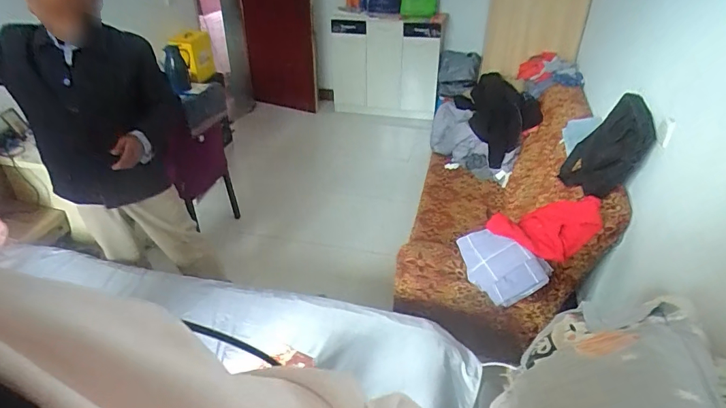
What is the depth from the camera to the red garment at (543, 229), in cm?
152.8
